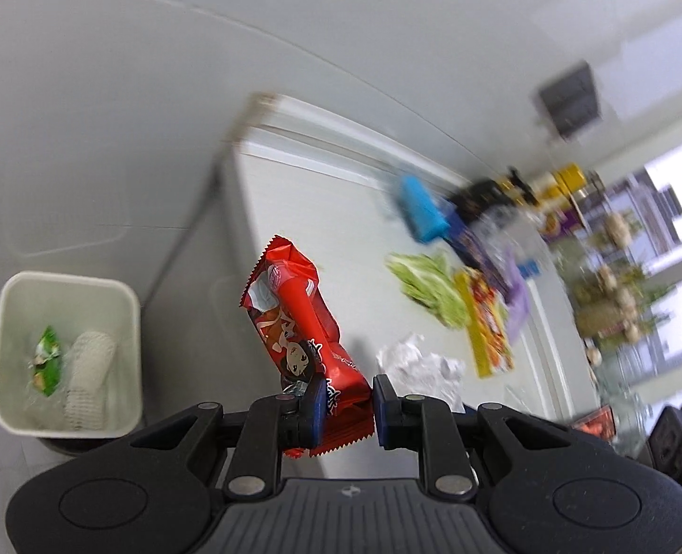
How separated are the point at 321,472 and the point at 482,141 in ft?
1.48

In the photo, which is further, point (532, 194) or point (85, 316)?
point (532, 194)

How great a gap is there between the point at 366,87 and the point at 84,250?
37.6 cm

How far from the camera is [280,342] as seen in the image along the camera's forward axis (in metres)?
0.16

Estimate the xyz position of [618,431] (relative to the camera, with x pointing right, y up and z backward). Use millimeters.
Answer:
(580, -310, -495)

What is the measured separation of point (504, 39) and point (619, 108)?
0.33 meters

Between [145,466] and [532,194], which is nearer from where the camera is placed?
[145,466]

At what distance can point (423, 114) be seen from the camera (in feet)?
1.17

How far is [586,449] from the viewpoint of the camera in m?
0.06

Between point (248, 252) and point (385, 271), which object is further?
point (385, 271)

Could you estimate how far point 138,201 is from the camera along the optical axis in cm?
32.2

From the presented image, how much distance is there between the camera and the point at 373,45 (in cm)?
24.9

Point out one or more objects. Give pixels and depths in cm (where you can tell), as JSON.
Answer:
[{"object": "bin", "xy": [3, 367]}, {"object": "green wrapper", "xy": [46, 360]}, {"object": "red snack wrapper", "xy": [300, 329], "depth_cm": 14.9}]

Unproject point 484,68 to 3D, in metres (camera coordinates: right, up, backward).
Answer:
(0.150, 0.227, -0.299)

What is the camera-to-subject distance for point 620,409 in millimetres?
504

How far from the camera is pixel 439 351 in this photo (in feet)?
1.26

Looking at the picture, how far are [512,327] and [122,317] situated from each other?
1.918ft

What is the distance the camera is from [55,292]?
0.34 metres
